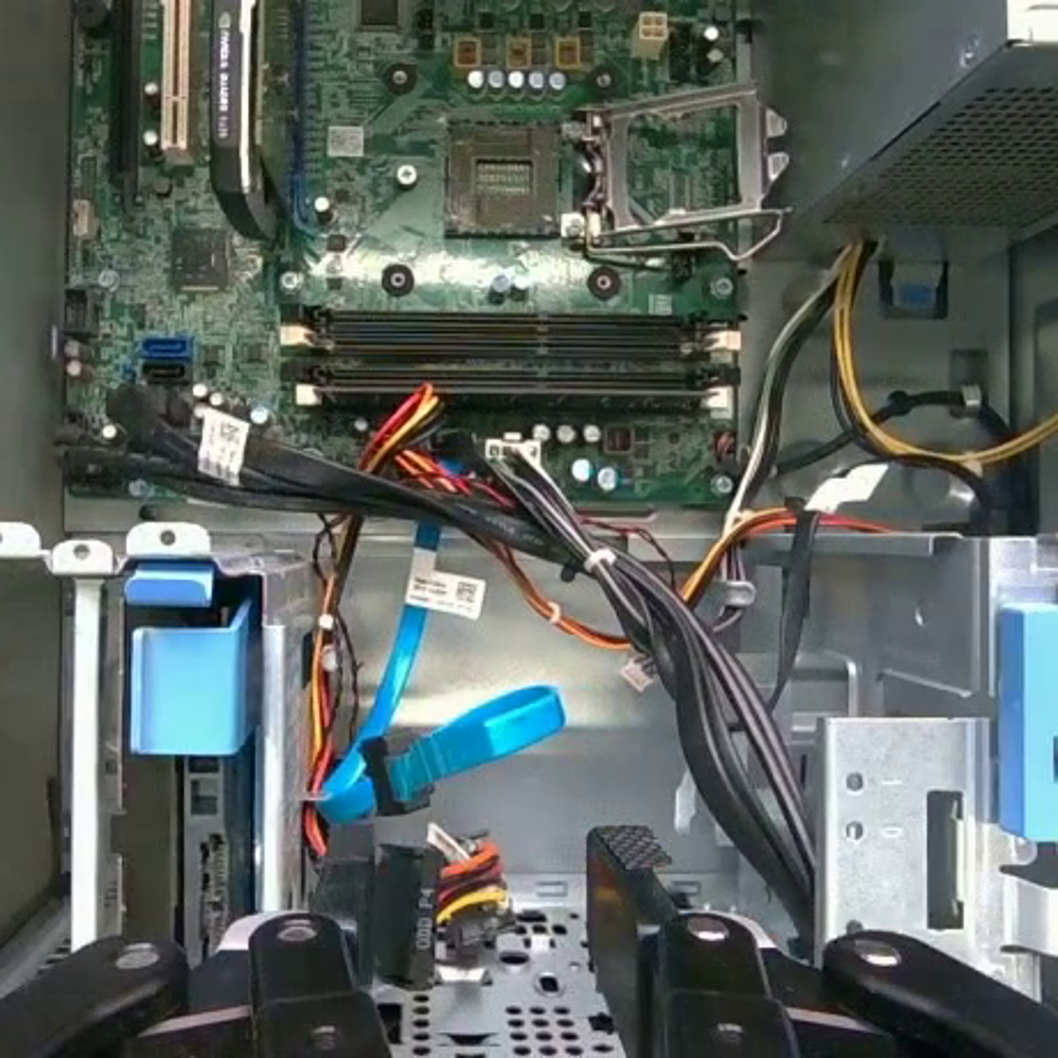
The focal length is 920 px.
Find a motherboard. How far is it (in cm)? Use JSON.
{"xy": [353, 173], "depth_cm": 33.2}
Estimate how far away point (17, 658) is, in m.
0.302
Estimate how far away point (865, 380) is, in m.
0.342
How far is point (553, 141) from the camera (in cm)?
33.1
